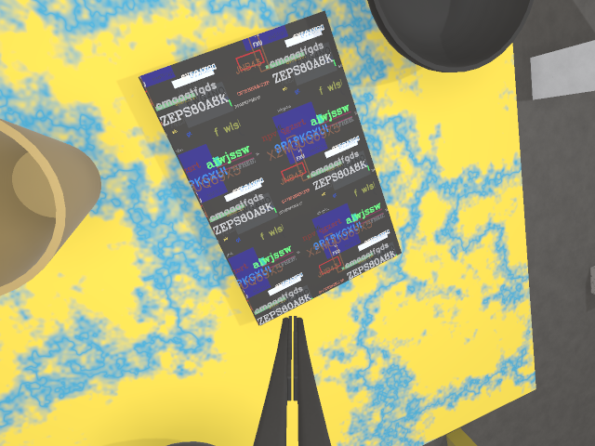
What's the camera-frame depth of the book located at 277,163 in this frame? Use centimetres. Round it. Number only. 24
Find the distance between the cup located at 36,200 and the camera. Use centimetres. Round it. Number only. 21
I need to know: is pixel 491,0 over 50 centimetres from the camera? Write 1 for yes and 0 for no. 0
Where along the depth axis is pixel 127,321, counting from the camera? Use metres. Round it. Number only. 0.24
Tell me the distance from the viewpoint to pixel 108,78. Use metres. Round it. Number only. 0.21
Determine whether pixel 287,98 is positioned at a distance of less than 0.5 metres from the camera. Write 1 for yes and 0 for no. 1
